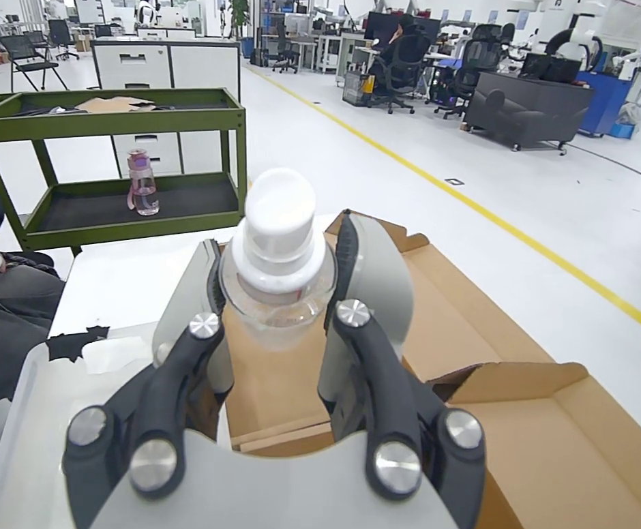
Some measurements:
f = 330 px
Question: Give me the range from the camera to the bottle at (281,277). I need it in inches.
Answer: Its depth is about 3.8 inches.

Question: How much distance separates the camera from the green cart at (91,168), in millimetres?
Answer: Estimated at 2170 millimetres.

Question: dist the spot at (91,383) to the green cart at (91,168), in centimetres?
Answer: Somewhere around 241.6 centimetres.

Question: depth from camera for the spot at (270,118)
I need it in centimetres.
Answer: Estimated at 344.4 centimetres.

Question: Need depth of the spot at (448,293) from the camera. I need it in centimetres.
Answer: I'd estimate 60.8 centimetres.

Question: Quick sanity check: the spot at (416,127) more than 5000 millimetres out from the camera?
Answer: No

